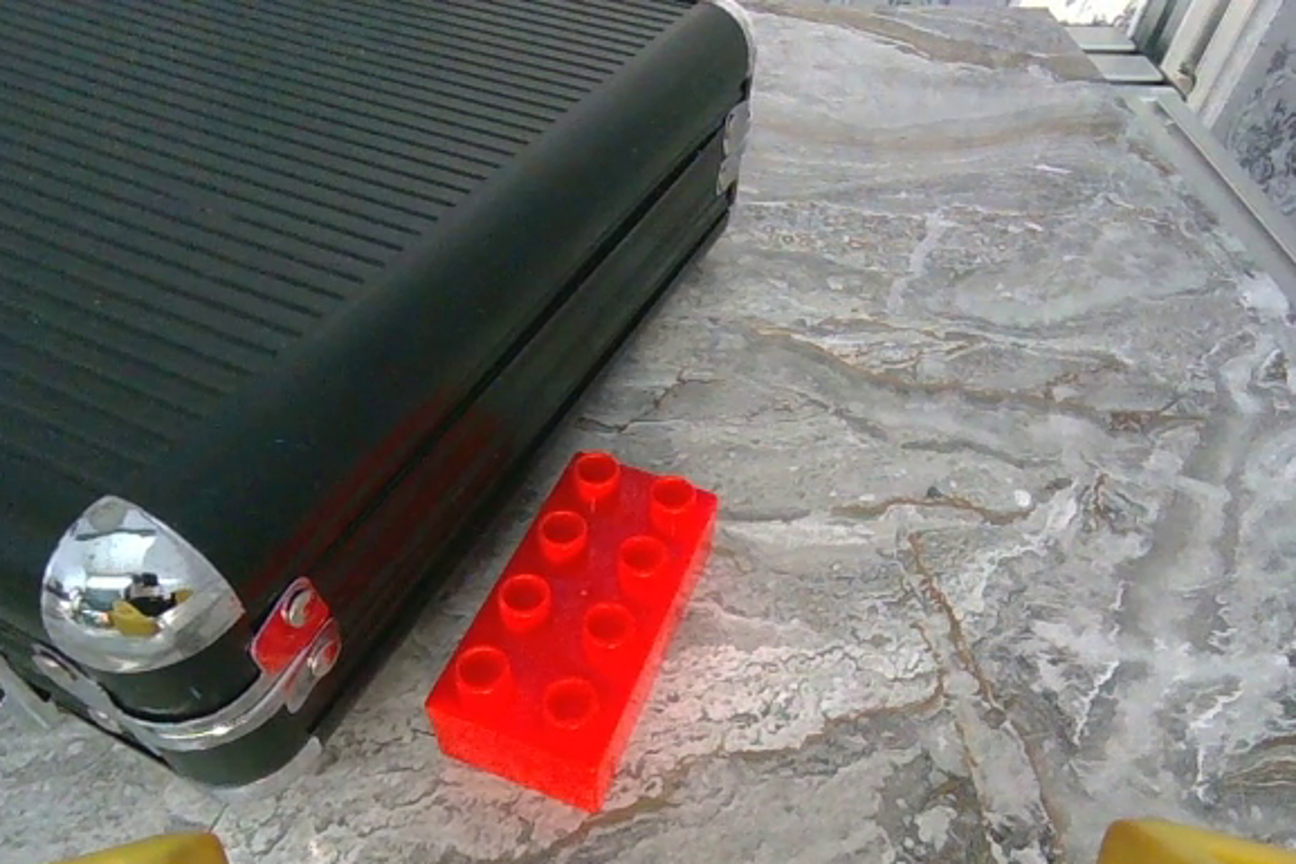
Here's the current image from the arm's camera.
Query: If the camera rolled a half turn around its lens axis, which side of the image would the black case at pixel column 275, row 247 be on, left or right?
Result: Right.
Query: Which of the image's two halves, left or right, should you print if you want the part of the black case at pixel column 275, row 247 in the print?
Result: Left.
